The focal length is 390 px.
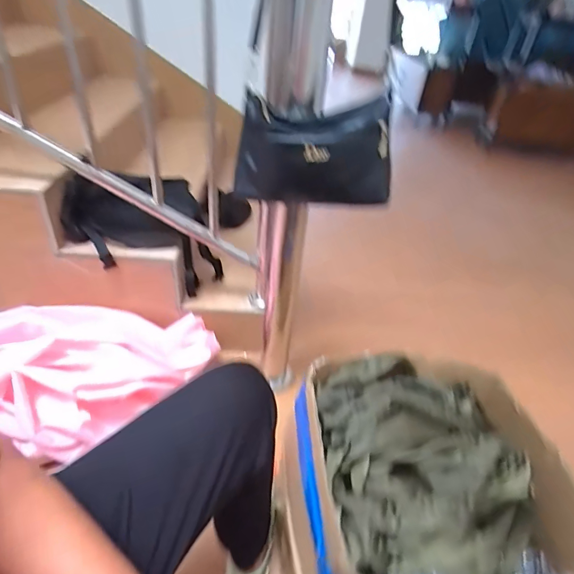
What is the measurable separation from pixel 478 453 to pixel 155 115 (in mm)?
1748

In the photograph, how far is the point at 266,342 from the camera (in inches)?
43.43

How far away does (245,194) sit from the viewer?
710mm

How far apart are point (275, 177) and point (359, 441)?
44.3 centimetres

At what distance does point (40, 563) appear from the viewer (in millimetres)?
295

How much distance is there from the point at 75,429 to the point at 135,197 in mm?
527

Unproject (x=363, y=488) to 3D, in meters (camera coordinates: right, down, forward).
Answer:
(0.111, 0.293, 0.573)

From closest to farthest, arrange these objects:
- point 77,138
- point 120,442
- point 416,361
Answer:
1. point 120,442
2. point 416,361
3. point 77,138

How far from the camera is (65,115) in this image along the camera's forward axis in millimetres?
1514

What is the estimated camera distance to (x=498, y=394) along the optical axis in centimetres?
71.8

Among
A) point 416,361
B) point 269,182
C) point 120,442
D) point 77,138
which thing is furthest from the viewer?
point 77,138

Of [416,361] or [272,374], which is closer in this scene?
[416,361]

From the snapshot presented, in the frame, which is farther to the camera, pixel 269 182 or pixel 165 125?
pixel 165 125

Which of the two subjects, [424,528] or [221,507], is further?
[221,507]

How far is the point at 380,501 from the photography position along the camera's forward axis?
0.574 m

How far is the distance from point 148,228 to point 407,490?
2.691 ft

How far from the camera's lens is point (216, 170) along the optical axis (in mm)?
1855

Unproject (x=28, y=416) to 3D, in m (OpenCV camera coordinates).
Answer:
(-0.520, 0.261, 0.794)

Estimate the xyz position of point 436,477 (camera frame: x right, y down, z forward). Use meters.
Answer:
(0.226, 0.289, 0.597)

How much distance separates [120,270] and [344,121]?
67.4cm

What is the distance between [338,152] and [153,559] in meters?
0.573

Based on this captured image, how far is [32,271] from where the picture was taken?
982 mm

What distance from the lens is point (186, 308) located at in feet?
3.578
